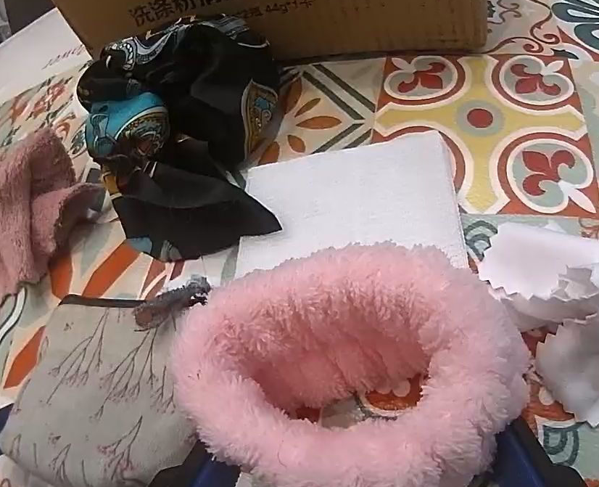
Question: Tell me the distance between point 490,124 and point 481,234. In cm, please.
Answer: ~5.5 centimeters

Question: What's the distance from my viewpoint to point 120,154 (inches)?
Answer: ~7.4 inches

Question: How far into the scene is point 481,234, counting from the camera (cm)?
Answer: ~14.5 centimeters

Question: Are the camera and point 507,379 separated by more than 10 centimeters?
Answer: Nope

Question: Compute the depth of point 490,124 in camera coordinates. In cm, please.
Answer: ~16.9 centimeters

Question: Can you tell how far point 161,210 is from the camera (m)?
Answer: ~0.179 meters

